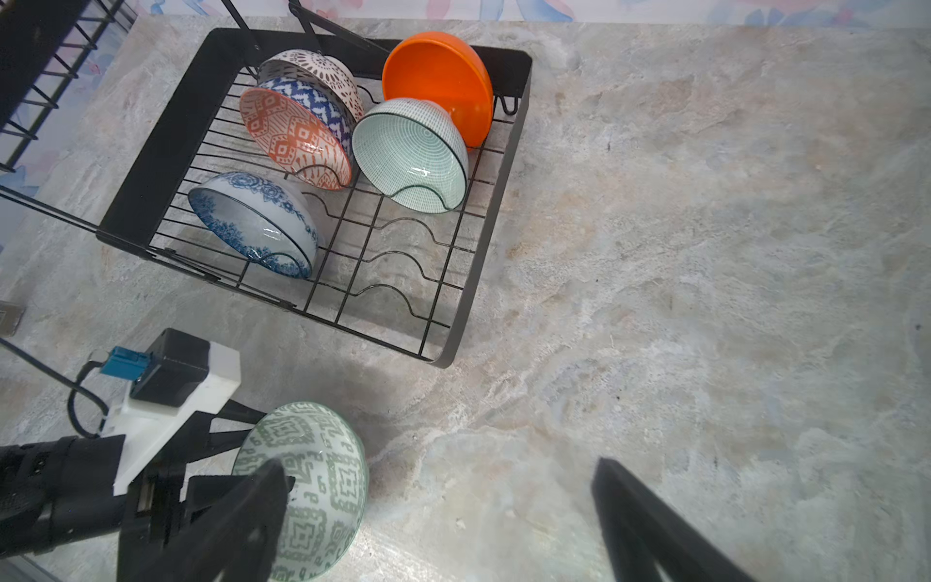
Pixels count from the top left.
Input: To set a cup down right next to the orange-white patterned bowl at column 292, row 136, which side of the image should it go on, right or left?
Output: Left.
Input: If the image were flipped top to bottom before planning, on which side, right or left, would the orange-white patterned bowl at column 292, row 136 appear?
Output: Left.
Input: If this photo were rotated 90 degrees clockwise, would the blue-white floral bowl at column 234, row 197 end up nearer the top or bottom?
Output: Top.
